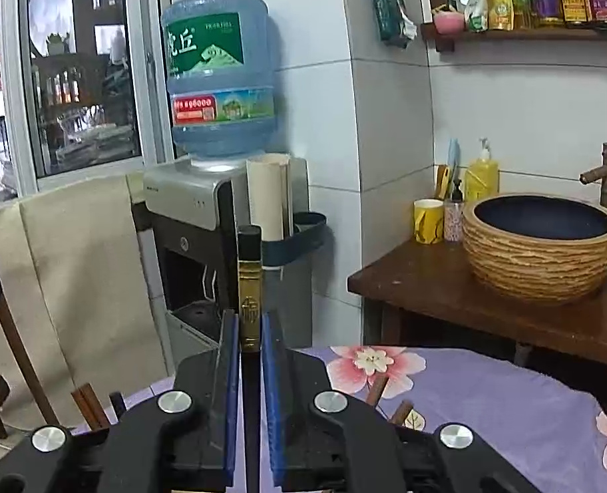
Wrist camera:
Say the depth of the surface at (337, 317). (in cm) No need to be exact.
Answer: 111 centimetres
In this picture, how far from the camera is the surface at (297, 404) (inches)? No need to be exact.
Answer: 3 inches
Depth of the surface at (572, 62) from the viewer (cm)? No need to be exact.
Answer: 82 centimetres
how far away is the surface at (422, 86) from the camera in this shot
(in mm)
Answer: 1087 millimetres
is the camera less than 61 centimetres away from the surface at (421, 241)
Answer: no
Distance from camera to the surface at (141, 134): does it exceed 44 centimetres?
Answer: yes
